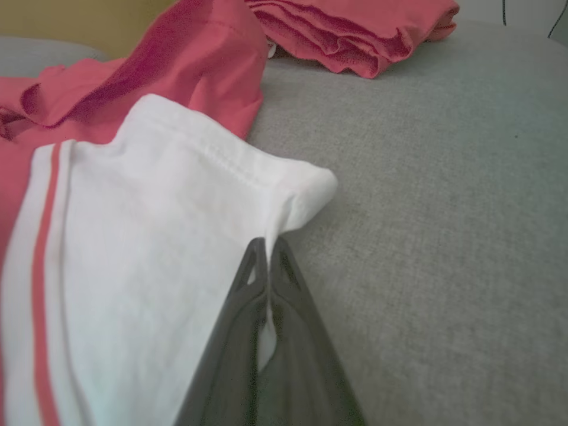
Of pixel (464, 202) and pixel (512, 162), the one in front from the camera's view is pixel (464, 202).
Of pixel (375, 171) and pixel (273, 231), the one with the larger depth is pixel (375, 171).
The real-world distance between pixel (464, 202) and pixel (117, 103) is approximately 0.196 m.
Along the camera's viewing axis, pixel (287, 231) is 0.114 m out.
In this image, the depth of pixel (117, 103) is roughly 0.172 m.
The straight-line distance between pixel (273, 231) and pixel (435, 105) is 0.148 m.
